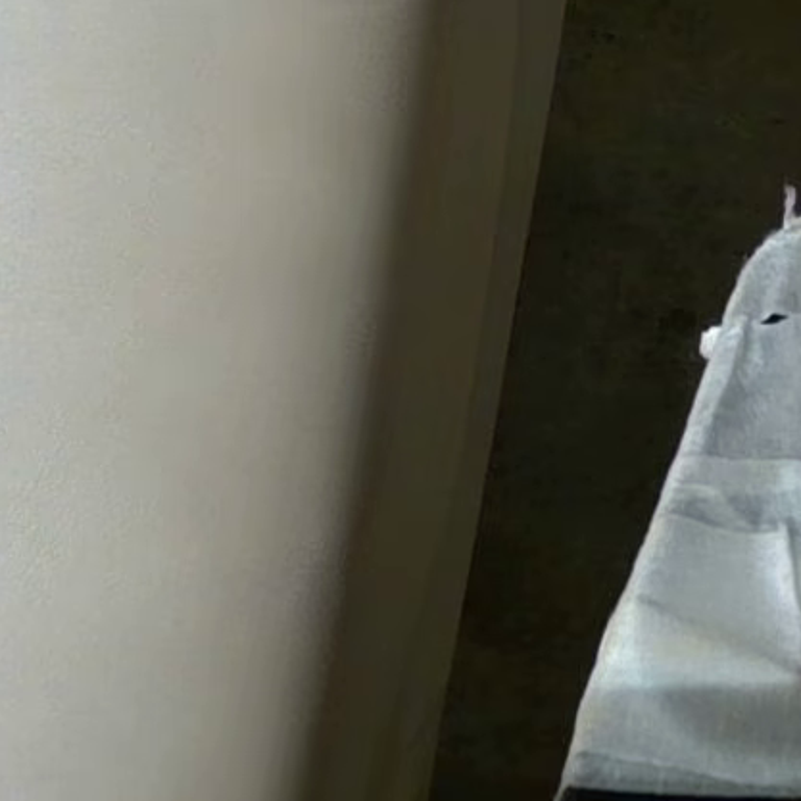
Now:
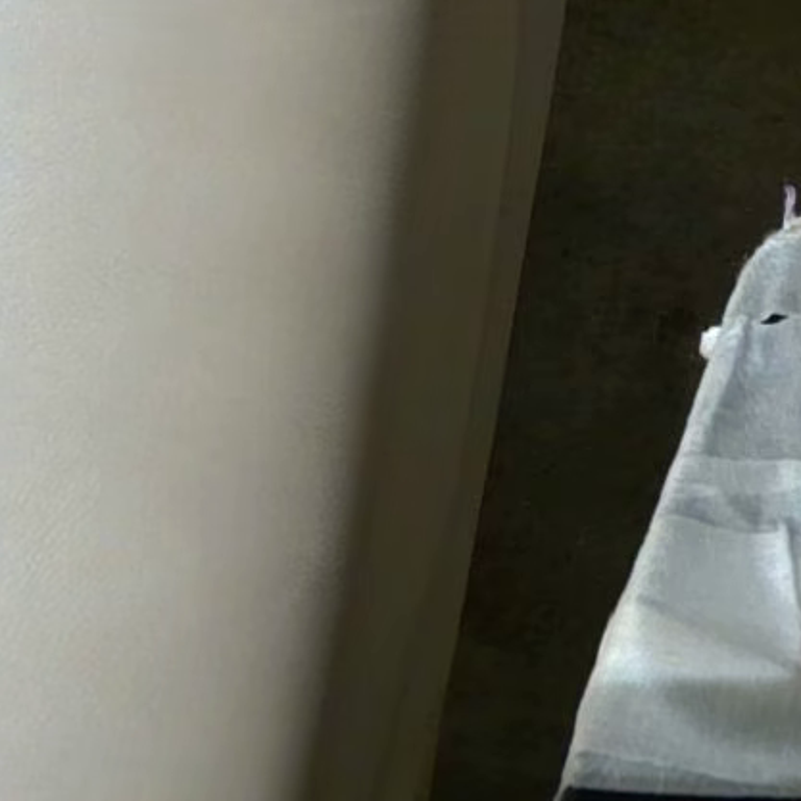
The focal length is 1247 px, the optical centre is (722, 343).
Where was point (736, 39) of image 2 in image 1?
[736, 41]
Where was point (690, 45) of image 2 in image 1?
[690, 47]
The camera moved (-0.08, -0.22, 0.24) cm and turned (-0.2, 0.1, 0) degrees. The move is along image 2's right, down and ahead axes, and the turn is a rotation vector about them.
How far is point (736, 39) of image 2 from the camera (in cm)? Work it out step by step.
In image 1: (736, 41)
Lens distortion: small
Corrected for the turn = (736, 41) rotated by (0.2, -0.1, 0) degrees = (734, 36)
Parallax in y = 36 - 39 = -3 px, too small to triangulate
Estimated depth ≈ 60.5 cm
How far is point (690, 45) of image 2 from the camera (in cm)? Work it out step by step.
In image 1: (690, 47)
Lens distortion: small
Corrected for the turn = (690, 47) rotated by (0.2, -0.1, 0) degrees = (688, 42)
Parallax in y = 42 - 45 = -3 px, too small to triangulate
Estimated depth ≈ 60.4 cm
